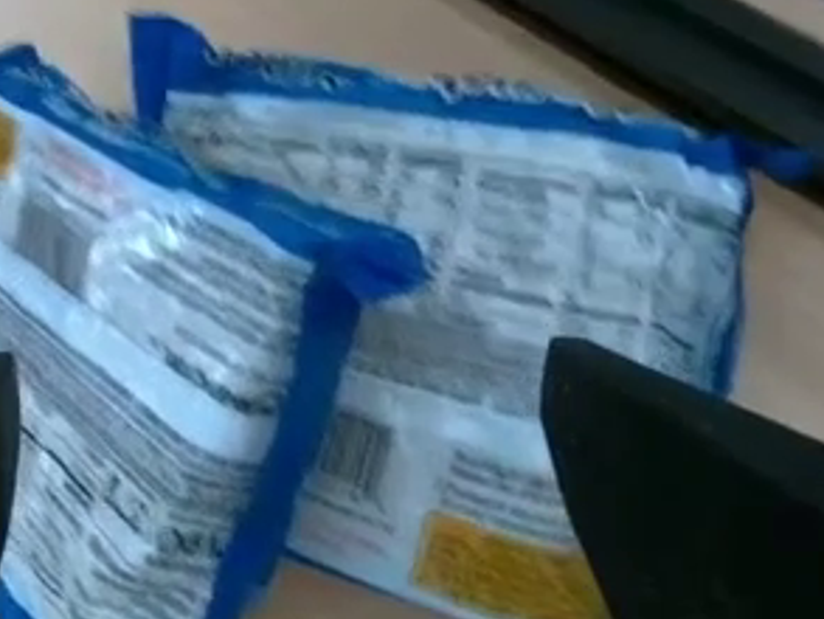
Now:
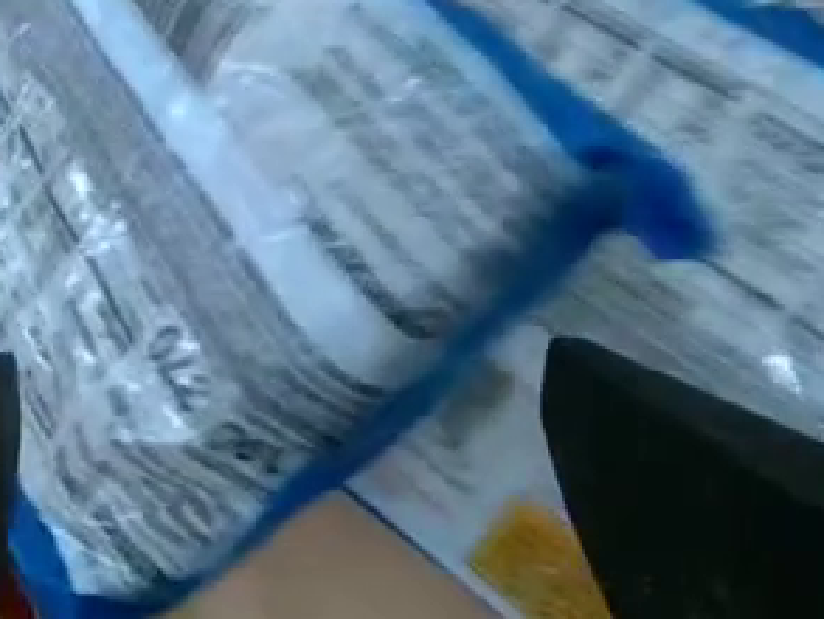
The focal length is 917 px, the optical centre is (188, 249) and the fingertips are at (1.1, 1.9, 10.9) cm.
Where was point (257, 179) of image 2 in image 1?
[130, 346]
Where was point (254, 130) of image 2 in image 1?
[118, 314]
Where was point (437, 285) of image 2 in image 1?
[257, 375]
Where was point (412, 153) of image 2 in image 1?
[212, 292]
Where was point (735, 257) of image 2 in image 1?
[505, 278]
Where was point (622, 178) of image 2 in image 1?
[331, 258]
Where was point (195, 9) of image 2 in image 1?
[62, 247]
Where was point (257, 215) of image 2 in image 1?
[136, 371]
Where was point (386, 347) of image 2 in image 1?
[242, 430]
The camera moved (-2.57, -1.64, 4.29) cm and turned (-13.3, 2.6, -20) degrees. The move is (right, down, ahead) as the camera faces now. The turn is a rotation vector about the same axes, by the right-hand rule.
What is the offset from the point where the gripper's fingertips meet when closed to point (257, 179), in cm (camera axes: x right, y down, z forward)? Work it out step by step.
In image 1: (130, 346)
Lens distortion: small
Corrected for the turn = (130, 346) rotated by (13.3, -2.6, 20) degrees = (95, 103)
Parallax in x = 95 − 257 = -162 px
Pixels from centre = 95 − 188 = -93 px
Depth = (focal length × move right − pixels from centre × move ahead) / parallax = (917 × (-2.57) − (-93) × 4.29) / (-162) = (-2356.69 − (-398.97)) / (-162) = -1957.72 / (-162) = 12.1 cm
Right of the camera = (x − centre x) × depth / focal length = (257 − 188) × 12.1 / 917 = 0.9 cm
Down from the camera = (y − centre y) × depth / focal length = (179 − 249) × 12.1 / 917 = -0.9 cm
From the fingertips = (right, down, depth) − fingertips = (0.9, -0.9, 12.1) − (1.1, 1.9, 10.9) = (-0.2, -2.8, 1.2) cm
Between the fingers? no
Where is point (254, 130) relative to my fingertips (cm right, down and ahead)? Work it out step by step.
In image 1: (118, 314)
Lens distortion: small
Corrected for the turn = (118, 314) rotated by (13.3, -2.6, 20) degrees = (94, 68)
Parallax in x = 94 − 254 = -160 px
Pixels from centre = 94 − 188 = -94 px
Depth = (focal length × move right − pixels from centre × move ahead) / parallax = (917 × (-2.57) − (-94) × 4.29) / (-160) = (-2356.69 − (-403.26)) / (-160) = -1953.43 / (-160) = 12.2 cm
Right of the camera = (x − centre x) × depth / focal length = (254 − 188) × 12.2 / 917 = 0.9 cm
Down from the camera = (y − centre y) × depth / focal length = (130 − 249) × 12.2 / 917 = -1.6 cm
From the fingertips = (right, down, depth) − fingertips = (0.9, -1.6, 12.2) − (1.1, 1.9, 10.9) = (-0.2, -3.5, 1.3) cm
Between the fingers? no
